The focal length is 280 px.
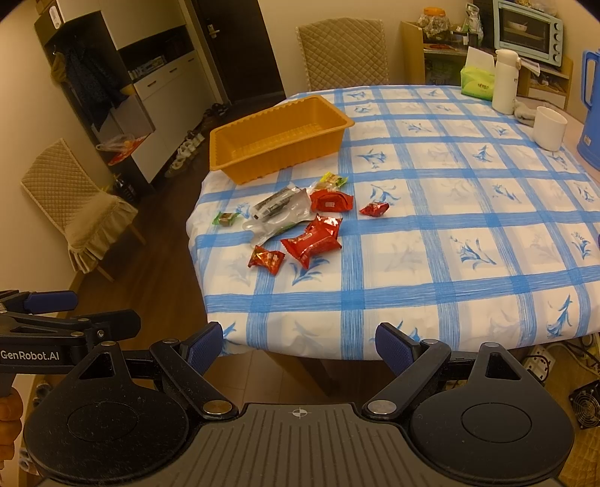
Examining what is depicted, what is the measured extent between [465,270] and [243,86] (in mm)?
3479

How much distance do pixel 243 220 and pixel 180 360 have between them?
39.3cm

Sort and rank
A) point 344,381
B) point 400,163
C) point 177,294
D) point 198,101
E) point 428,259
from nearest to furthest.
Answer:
point 428,259
point 400,163
point 344,381
point 177,294
point 198,101

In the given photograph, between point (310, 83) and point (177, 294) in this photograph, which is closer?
point (310, 83)

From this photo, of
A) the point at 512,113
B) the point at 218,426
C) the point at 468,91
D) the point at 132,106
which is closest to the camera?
the point at 218,426

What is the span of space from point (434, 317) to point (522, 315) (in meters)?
0.12

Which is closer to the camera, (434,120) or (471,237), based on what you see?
(471,237)

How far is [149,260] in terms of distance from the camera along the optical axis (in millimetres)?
1599

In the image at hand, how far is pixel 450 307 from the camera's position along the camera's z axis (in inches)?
11.32

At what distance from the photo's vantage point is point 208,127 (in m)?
2.65

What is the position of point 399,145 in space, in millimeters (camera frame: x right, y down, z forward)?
(198, -227, 501)

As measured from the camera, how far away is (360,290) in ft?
1.08

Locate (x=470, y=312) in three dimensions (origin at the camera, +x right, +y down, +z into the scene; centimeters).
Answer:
(19.6, 6.2, 27.7)

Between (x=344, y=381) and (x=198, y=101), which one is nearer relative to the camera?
(x=344, y=381)

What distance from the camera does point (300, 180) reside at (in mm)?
488

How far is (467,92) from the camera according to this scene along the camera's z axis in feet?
1.99

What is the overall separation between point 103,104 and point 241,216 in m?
2.18

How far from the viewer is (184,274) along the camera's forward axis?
1.46 metres

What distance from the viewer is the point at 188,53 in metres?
2.25

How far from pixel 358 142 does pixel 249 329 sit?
16.62 inches

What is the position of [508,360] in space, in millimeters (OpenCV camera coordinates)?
(66, 32, 66)

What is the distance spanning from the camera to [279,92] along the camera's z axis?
114.98 inches

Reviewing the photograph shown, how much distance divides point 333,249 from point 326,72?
1.24 meters
